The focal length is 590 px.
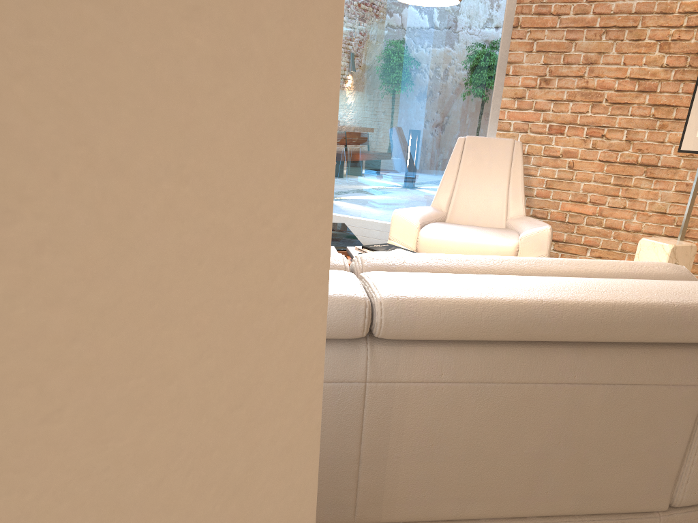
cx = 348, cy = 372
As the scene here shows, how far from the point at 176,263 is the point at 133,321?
2.4 inches

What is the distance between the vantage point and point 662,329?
1.24 m

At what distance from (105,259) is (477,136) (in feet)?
13.9

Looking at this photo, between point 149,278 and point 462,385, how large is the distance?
2.82 feet

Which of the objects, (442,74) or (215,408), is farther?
(442,74)

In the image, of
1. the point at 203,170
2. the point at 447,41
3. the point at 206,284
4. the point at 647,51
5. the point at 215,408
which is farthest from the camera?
the point at 447,41

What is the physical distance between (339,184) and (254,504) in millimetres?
5037

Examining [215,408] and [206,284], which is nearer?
[206,284]

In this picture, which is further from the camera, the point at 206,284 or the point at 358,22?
the point at 358,22

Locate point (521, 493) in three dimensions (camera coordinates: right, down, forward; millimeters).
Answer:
(397, 280, 1370)

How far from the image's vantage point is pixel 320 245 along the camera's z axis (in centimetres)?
67

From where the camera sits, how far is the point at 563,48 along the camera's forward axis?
4058mm

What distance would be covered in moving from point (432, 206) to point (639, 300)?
3.18m

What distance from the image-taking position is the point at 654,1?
3725 mm

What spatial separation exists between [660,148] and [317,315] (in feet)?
13.5

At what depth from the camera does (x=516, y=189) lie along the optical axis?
413 cm

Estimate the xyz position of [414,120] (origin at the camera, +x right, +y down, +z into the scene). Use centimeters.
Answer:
(53, -206, 484)

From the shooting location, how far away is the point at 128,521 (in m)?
0.52

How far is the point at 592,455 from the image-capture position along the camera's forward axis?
1357 millimetres

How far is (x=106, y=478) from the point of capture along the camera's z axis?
19.2 inches

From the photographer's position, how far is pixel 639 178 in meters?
4.06

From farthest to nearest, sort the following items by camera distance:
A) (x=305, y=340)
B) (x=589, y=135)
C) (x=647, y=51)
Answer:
(x=589, y=135)
(x=647, y=51)
(x=305, y=340)

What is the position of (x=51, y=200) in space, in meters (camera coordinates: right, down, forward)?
(-0.19, -0.11, 0.39)
